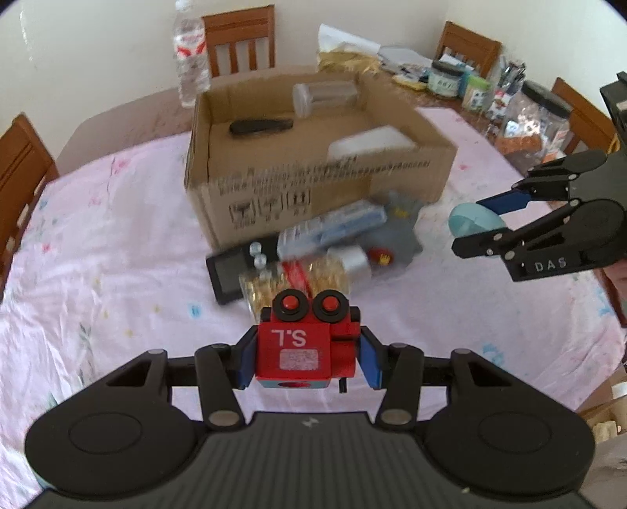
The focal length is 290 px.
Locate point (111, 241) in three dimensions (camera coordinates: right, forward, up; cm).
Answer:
(-21.4, 26.2, 2.3)

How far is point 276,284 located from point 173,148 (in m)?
0.304

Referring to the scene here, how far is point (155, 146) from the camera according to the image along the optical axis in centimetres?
36.8

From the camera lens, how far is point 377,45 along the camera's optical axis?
1.412 feet

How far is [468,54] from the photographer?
0.973 m

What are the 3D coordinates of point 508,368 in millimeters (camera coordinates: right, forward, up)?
(168, 195, -89)

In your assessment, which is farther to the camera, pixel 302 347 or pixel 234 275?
pixel 234 275

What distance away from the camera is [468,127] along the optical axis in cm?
43.0

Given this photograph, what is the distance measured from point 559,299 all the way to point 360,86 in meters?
0.407

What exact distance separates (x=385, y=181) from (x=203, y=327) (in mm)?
200

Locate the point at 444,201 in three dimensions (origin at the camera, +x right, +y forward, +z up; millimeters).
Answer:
(153, 305, 71)

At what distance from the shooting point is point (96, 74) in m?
0.800

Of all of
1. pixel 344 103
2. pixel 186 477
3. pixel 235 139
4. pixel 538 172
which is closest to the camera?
pixel 186 477

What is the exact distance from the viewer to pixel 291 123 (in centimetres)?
36.5

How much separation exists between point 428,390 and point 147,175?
39.2 centimetres

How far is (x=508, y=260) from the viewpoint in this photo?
144 millimetres

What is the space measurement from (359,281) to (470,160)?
0.991 feet

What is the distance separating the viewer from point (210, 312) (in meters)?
0.225

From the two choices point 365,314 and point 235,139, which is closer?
point 365,314

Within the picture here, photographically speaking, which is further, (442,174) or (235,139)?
(235,139)

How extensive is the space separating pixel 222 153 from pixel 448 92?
1.604ft

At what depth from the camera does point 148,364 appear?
0.273 ft

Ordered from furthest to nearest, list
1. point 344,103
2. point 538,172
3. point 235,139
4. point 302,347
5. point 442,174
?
point 344,103, point 235,139, point 442,174, point 538,172, point 302,347
